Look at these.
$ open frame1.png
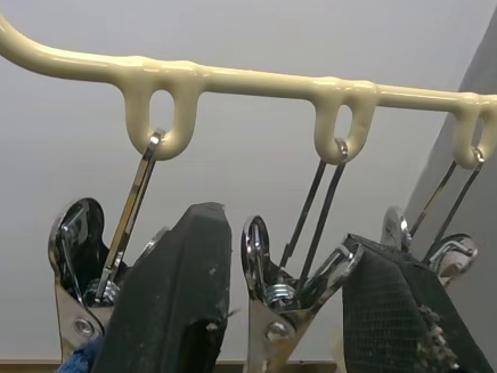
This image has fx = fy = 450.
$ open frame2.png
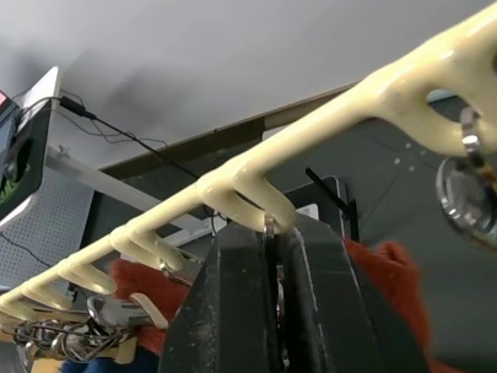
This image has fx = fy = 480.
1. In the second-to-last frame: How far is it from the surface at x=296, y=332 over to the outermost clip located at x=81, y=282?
Close to 0.053 metres.
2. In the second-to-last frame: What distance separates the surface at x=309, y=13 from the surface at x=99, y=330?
Straight line: 0.639 metres.
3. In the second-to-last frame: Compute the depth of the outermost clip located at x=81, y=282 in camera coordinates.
Approximately 0.099 metres.
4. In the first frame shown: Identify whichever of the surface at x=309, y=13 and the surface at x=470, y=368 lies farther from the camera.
Farther: the surface at x=309, y=13
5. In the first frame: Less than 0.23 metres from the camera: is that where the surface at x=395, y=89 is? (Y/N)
Y.
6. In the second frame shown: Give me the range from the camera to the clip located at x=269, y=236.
The depth is 0.091 metres.
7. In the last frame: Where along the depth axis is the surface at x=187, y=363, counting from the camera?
Close to 0.064 metres.
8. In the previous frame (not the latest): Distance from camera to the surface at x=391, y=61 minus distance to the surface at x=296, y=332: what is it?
It's 0.612 metres farther away.
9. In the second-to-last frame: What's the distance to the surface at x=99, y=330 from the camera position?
Maybe 0.093 metres.
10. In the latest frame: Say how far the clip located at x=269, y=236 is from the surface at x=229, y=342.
Approximately 0.031 metres.
